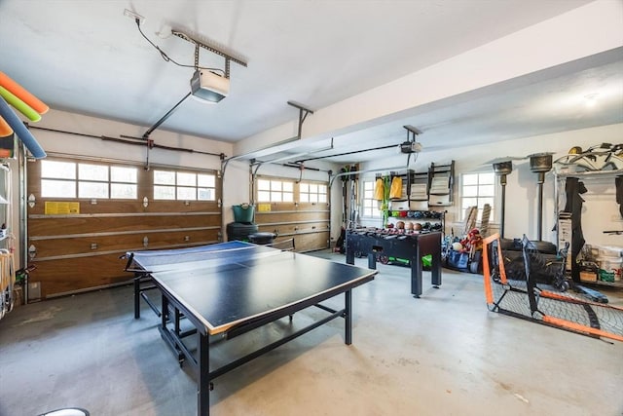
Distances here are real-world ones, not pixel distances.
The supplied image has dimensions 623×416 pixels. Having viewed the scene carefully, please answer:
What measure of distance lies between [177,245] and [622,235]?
7.88m

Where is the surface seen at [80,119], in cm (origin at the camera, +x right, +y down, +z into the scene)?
(-354, -136, 390)

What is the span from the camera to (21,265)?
3.53m

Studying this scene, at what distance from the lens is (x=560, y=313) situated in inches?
126

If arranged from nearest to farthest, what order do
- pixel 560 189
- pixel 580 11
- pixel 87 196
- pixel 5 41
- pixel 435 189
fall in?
pixel 580 11, pixel 5 41, pixel 87 196, pixel 560 189, pixel 435 189

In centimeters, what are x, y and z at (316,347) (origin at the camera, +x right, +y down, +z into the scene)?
(5, 135, 248)

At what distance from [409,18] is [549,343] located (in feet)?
10.7

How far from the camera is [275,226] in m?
6.70

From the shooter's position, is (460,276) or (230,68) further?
(460,276)

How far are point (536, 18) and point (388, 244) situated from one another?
3.08 meters

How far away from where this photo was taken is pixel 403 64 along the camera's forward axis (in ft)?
7.95

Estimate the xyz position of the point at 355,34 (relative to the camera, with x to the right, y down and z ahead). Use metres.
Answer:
(0.35, -1.36, 2.01)

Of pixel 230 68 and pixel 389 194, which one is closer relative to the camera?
pixel 230 68

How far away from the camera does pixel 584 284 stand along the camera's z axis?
171 inches

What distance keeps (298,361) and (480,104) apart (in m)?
3.80

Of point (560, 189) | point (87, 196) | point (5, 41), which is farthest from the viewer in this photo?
point (560, 189)

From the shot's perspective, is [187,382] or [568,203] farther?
[568,203]

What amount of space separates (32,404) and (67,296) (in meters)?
2.66

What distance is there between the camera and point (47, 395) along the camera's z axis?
187cm

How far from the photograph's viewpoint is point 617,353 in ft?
7.78

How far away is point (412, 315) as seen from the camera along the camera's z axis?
3227mm

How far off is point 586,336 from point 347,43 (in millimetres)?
3751

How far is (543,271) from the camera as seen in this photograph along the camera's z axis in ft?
13.3
